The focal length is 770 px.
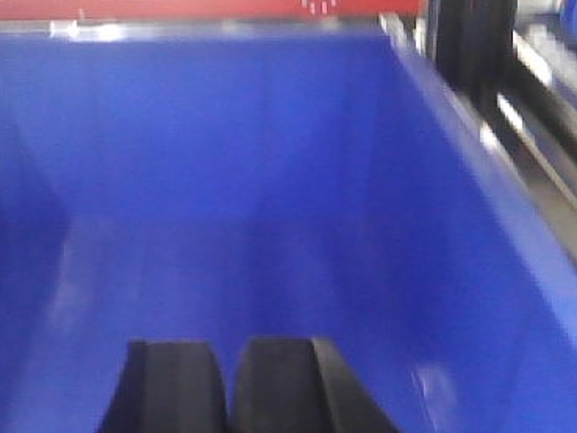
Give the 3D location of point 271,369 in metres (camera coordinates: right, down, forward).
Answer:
(-0.002, 0.020, 0.105)

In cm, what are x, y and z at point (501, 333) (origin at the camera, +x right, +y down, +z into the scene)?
(9.8, 5.4, 37.3)

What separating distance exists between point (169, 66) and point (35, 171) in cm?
14.4

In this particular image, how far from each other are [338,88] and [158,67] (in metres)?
0.145

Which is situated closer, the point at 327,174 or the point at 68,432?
the point at 68,432

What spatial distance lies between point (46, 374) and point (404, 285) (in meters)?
0.247

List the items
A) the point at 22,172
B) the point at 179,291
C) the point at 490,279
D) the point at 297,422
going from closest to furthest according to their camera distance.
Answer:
the point at 297,422 < the point at 490,279 < the point at 179,291 < the point at 22,172

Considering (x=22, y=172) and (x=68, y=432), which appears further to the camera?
(x=22, y=172)

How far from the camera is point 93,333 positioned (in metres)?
0.536

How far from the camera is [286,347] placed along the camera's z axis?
10.9 cm

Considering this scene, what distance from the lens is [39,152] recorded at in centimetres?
62.3

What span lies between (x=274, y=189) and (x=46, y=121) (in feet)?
0.647

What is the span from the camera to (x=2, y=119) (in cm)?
60.2

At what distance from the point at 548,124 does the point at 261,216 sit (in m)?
0.388

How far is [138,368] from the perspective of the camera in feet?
0.344

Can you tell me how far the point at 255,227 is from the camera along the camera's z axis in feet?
2.162

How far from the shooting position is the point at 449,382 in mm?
446

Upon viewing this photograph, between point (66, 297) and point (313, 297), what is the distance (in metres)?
0.183

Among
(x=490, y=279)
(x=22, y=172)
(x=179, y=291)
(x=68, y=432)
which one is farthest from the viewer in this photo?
(x=22, y=172)

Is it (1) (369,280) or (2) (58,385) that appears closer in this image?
(2) (58,385)

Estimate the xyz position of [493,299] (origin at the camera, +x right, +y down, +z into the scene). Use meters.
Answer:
(0.097, 0.039, 0.383)

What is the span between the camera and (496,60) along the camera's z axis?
3.082 feet

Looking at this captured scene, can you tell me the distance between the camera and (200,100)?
61.8 centimetres
